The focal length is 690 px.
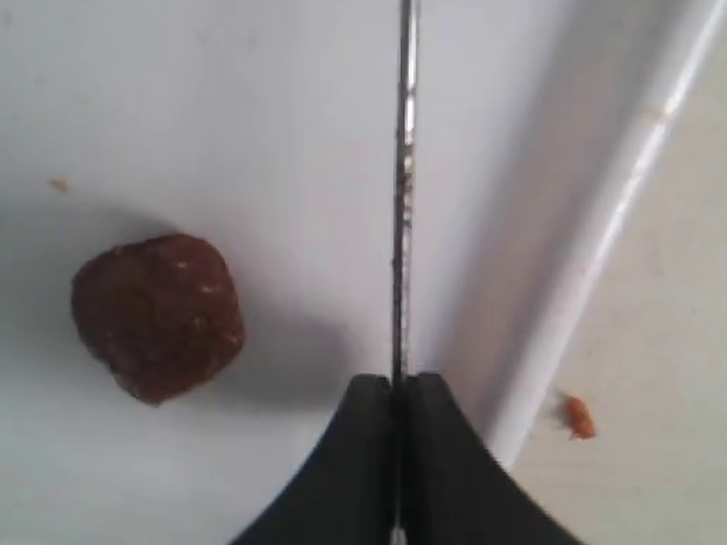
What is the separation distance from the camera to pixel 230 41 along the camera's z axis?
0.11 m

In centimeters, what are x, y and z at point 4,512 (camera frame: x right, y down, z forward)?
(-7.2, 4.8, 14.5)

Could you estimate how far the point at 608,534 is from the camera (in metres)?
0.14

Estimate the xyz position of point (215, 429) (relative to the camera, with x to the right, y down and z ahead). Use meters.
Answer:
(-0.029, 0.030, 0.137)

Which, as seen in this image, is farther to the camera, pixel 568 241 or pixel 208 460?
pixel 208 460

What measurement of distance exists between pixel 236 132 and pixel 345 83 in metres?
0.02

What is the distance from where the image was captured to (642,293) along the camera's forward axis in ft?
0.41

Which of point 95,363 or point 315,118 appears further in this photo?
point 95,363

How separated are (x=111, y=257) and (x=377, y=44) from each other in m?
0.05

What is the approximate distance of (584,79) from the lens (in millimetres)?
105

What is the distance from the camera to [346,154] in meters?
0.11

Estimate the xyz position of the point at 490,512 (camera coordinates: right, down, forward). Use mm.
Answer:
(14, 26, 77)

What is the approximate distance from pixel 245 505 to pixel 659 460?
83 mm

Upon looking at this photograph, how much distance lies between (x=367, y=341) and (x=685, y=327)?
58mm

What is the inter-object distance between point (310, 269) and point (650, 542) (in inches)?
3.62

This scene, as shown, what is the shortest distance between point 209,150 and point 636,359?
86mm

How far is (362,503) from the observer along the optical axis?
0.08m

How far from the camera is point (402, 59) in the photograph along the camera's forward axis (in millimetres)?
107

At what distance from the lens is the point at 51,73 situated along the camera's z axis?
0.11m

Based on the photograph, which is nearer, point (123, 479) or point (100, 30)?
point (100, 30)

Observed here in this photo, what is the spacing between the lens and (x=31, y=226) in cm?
12.1
